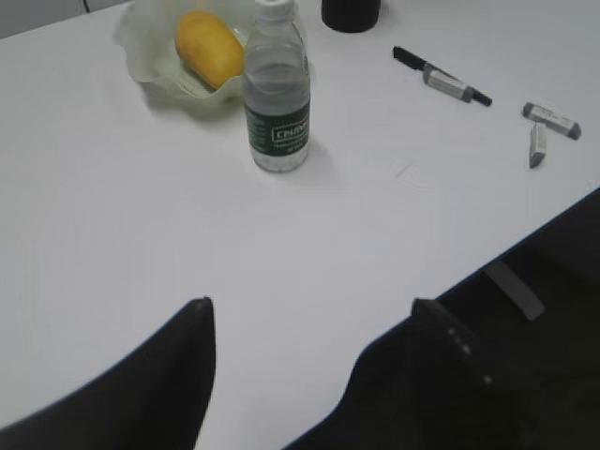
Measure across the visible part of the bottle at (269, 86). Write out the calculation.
Actual size ≈ 5.7 cm
Endpoints: (244, 86), (309, 86)
Size in the image = 309 - 244 = 65 px
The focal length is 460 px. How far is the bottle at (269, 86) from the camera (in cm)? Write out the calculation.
Depth = focal length * actual size / size in the image = 460 * 5.7 / 65 = 40.3 cm
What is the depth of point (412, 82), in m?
0.554
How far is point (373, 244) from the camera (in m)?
0.417
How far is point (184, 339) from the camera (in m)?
0.094
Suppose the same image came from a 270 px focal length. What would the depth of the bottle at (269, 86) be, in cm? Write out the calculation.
Depth = focal length * actual size / size in the image = 270 * 5.7 / 65 = 23.7 cm
